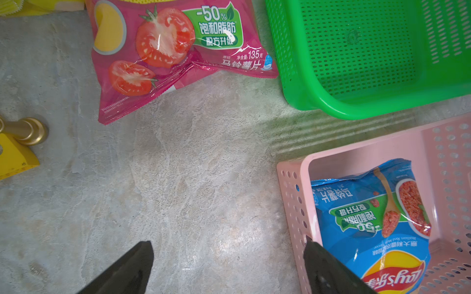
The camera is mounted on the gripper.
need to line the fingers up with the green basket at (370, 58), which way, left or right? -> Right, no doubt.
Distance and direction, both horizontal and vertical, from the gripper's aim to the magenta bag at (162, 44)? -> It needs 2.4 inches left and 4.1 inches up.
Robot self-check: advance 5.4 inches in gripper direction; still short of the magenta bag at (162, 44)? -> No.
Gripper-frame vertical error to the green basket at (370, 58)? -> 3.8 inches up relative to the gripper axis.
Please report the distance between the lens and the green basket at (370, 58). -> Roughly 11.9 inches.
